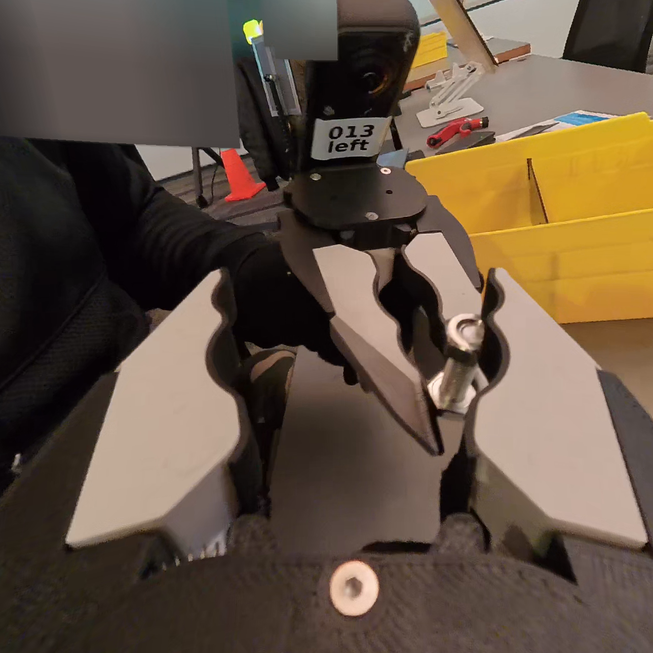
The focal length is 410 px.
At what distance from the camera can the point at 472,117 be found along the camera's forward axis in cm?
100.2

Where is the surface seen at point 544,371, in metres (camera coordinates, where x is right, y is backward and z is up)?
(0.048, -0.085, -0.009)

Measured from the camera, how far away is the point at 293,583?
2.05 inches

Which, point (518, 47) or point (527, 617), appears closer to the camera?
point (527, 617)

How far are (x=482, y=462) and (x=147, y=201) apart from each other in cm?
40.5

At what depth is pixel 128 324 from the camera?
289 mm

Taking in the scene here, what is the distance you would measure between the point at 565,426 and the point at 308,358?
343 millimetres

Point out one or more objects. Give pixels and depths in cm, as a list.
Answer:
- bolt (460,351): 12.2 cm
- nut (452,393): 13.9 cm
- yellow divided bin (637,241): 25.8 cm

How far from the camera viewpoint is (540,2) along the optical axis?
3863mm

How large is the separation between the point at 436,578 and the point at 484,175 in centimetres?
47.6

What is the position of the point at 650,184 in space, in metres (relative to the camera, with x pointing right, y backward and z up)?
(0.343, -0.394, 0.151)

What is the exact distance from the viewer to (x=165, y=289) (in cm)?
38.8

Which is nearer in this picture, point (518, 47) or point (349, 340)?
point (349, 340)

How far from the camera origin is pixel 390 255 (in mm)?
212

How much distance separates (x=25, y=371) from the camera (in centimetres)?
20.8

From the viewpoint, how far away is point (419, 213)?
0.661ft
